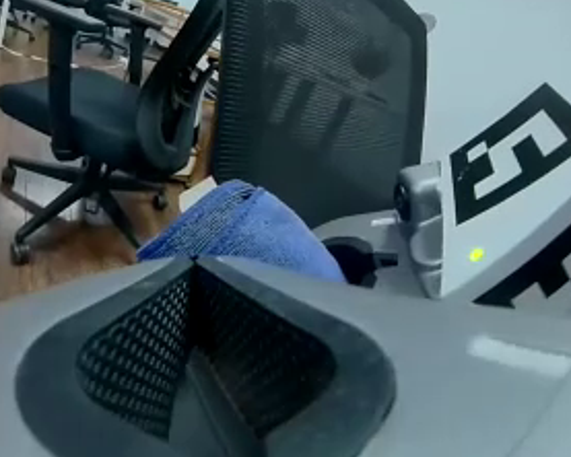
Operator: What margin of depth does the spot at (x=116, y=62) have over the spot at (x=153, y=122)? Roughly is fine.
Robot: About 193 centimeters.
Operator: Which object has the greater depth, the spot at (x=194, y=245) or the spot at (x=341, y=178)?
Robot: The spot at (x=341, y=178).
Operator: Looking at this photo, is the spot at (x=116, y=9) or the spot at (x=394, y=21) farther from where the picture was taken?
Robot: The spot at (x=116, y=9).
Operator: Tell me the distance from the camera to the spot at (x=236, y=206). Roughly is fine.
Robot: About 16 centimeters.
Operator: Taking depth into account, what's the distance between the spot at (x=116, y=9) and the spot at (x=153, y=122)? Roughly is fine.
Robot: About 63 centimeters.
Operator: What is the Euclidean distance between the spot at (x=116, y=62) and the spot at (x=194, y=245)? Roughly is fine.
Robot: About 342 centimeters.
